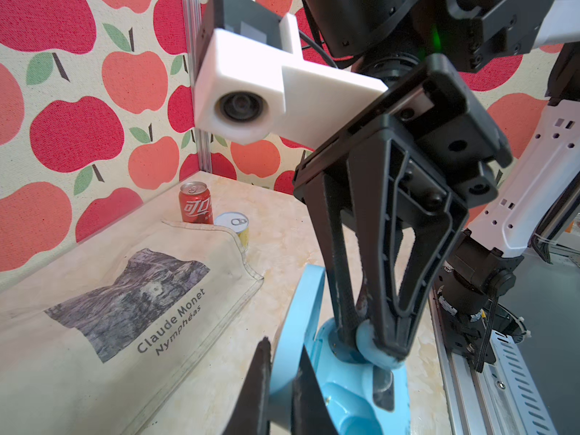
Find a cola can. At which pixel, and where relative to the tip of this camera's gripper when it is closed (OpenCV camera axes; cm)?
[197,205], offset (-19.0, -7.3, 40.0)

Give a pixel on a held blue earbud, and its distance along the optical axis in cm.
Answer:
(366, 336), 9.1 cm

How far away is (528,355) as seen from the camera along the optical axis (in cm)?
42.2

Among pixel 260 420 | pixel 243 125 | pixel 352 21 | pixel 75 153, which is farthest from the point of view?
pixel 75 153

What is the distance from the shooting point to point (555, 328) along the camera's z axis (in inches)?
18.55

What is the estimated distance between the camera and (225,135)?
0.090 metres

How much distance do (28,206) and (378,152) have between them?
24.86 inches

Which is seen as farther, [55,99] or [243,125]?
[55,99]

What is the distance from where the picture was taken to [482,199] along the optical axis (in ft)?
0.373

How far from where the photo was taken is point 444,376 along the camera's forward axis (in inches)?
14.78

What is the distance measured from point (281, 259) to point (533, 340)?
18.30 inches

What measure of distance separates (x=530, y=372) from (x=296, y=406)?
1.742 feet

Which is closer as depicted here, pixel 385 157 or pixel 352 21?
pixel 385 157

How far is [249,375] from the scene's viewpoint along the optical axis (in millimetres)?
75

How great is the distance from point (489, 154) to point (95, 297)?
1.450ft

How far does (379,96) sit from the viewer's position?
109mm

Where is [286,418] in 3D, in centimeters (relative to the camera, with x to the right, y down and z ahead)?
(-0.1, 5.5, 7.3)

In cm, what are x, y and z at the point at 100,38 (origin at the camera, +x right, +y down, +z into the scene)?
(-40.5, -35.8, 49.5)

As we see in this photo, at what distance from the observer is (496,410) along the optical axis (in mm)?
348
